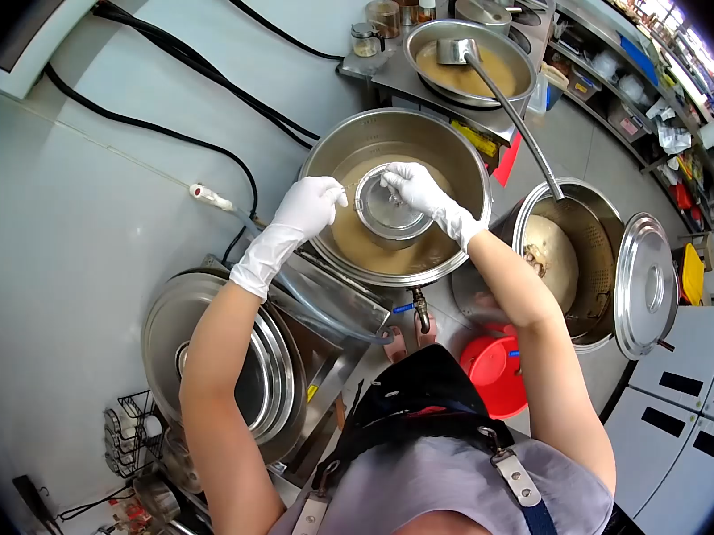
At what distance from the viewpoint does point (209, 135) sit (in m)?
0.490

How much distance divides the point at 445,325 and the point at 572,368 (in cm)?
111.6

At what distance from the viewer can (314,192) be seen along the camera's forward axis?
324 millimetres

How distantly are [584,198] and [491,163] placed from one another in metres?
0.307

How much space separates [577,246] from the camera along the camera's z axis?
71.3 cm

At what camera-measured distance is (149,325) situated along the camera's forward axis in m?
0.496

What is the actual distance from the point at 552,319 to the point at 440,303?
106.5 centimetres

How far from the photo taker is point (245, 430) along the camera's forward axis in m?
0.248

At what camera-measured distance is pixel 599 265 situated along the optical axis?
24.04 inches

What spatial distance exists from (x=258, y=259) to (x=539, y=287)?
0.334 m

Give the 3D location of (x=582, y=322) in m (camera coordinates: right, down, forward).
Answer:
(0.711, 0.162, 0.631)

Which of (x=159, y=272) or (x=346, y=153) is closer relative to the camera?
(x=159, y=272)

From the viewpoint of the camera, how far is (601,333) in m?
0.519

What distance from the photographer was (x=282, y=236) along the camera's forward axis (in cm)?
29.8

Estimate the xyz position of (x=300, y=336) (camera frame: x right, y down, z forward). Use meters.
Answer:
(-0.130, 0.157, 0.606)

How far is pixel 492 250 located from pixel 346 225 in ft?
2.067

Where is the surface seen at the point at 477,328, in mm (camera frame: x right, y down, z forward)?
(608, 305, 1270)

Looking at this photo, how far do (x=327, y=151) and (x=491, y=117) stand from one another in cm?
45.1

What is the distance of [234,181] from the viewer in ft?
2.046
